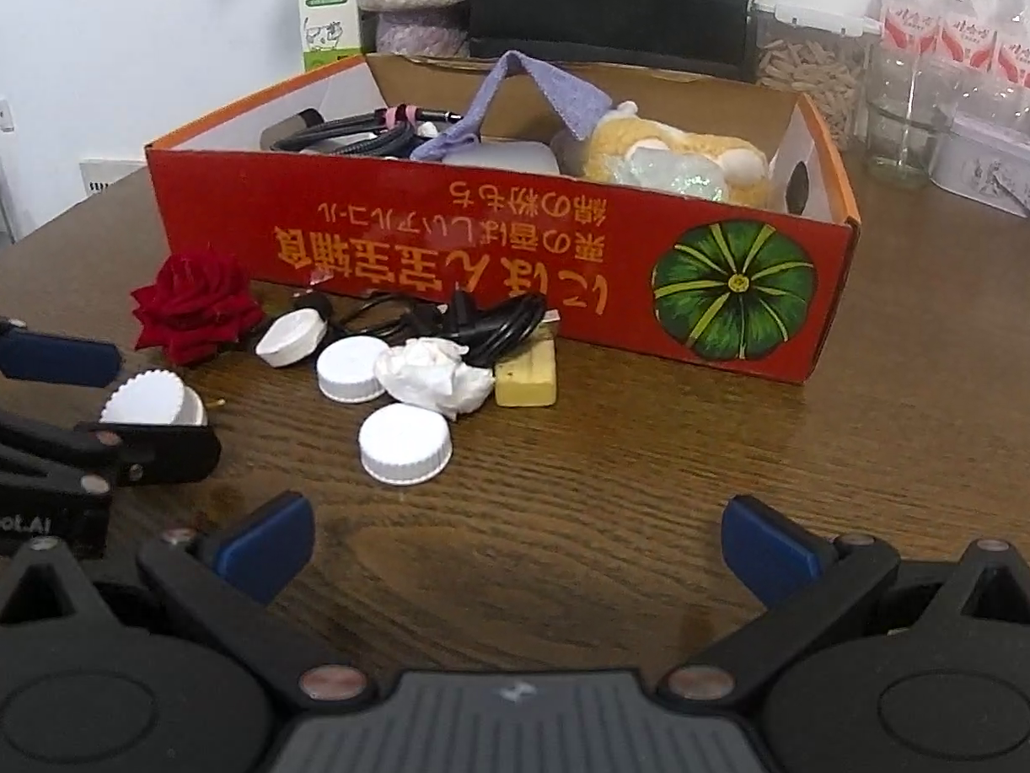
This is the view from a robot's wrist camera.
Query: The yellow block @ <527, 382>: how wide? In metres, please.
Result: Roughly 0.021 m.
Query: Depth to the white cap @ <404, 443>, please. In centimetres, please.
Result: Approximately 19.4 cm.
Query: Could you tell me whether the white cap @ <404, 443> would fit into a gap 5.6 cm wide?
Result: yes
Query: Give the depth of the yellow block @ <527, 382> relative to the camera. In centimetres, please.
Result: It's roughly 21.6 cm from the lens.
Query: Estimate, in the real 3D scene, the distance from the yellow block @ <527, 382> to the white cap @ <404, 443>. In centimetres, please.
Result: That's roughly 4.8 cm.
